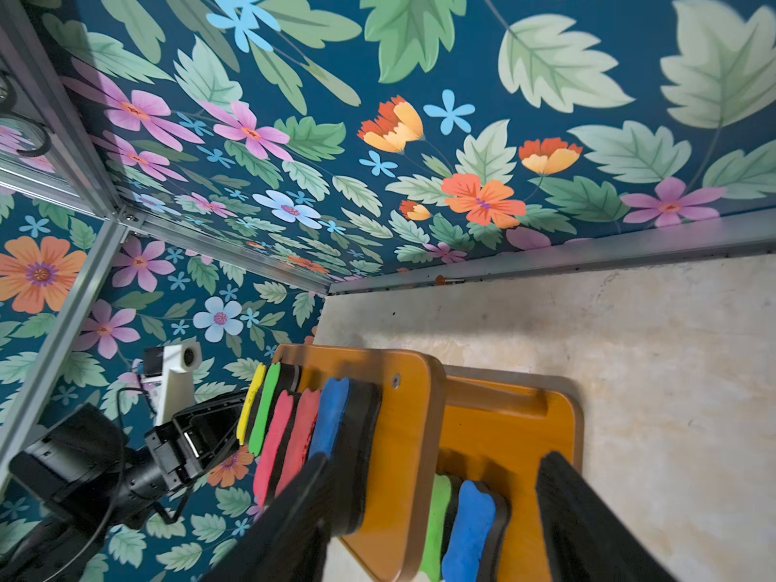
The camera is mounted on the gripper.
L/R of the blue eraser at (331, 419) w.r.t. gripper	Left.
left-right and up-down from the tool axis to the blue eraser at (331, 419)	5.3 cm left, then 5.4 cm down.
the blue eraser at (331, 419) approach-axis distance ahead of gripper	6.6 cm.
